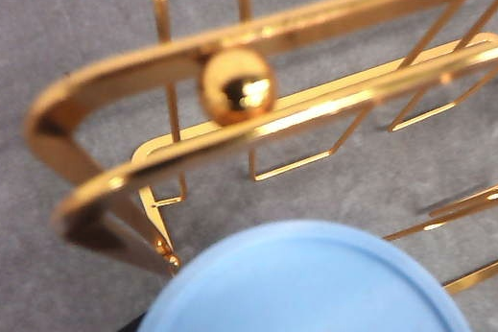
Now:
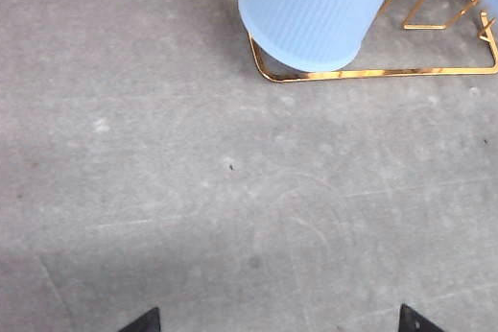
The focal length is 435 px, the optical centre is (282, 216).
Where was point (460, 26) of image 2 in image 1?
out of view
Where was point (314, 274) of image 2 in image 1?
out of view
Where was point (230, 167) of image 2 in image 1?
out of view
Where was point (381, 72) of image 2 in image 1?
hidden
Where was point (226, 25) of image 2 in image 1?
hidden
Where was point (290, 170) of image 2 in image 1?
out of view
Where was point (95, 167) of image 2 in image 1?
out of view
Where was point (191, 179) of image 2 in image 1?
out of view
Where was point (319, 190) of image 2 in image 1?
out of view
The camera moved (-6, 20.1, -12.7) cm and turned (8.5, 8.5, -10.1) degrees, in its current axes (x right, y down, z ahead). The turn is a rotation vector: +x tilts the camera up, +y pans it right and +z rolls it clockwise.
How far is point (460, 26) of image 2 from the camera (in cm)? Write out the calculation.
Match in image 1: out of view, so can't triangulate
Estimated depth ≈ 39.8 cm
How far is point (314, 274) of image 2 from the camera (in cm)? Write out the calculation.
Match in image 1: out of view, so can't triangulate
Estimated depth ≈ 27.8 cm
